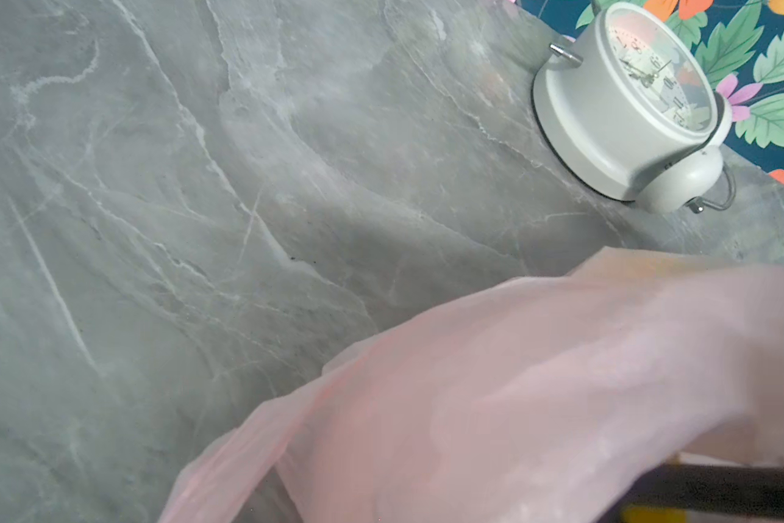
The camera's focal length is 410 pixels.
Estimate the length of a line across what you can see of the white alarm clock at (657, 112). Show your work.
Actual size ≈ 11.4 cm
Edge pixels: (575, 174), (704, 77)
Size in pixels = sqrt((704 - 575)^2 + (174 - 77)^2) = 161 px
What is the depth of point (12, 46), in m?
0.160
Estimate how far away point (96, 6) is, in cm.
17.9
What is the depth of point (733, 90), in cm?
39.2
